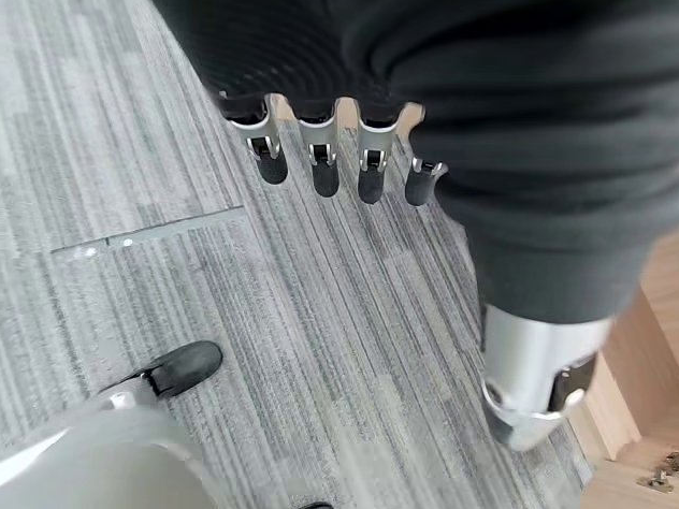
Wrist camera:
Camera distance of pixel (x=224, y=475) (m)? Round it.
0.52 m
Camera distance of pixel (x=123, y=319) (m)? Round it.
0.54 m
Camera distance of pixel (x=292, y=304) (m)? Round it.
0.62 m
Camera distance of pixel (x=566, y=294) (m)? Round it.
0.06 m
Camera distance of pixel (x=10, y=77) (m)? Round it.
0.60 m
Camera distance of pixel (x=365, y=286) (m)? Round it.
0.68 m
